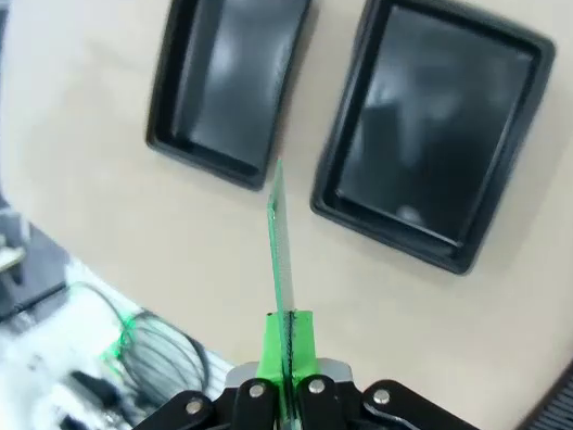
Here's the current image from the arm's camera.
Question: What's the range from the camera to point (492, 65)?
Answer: about 0.250 meters

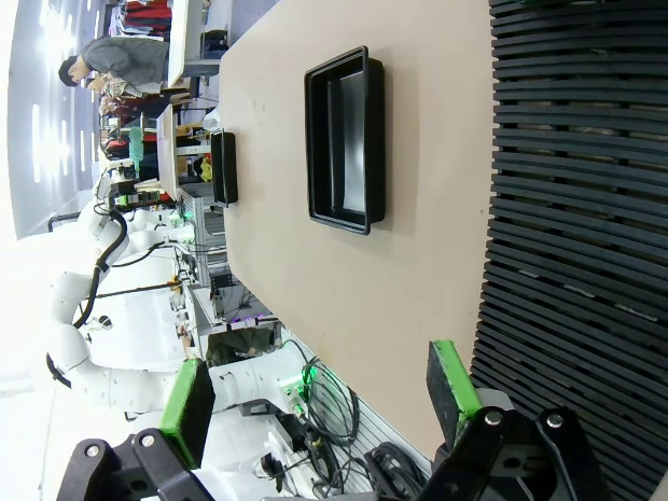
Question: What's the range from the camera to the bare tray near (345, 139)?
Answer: about 0.451 meters

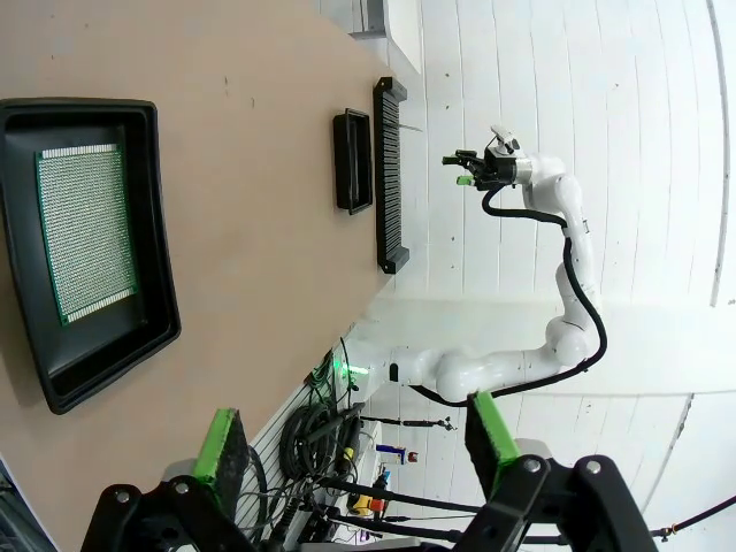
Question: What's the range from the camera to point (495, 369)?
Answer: about 1.046 meters

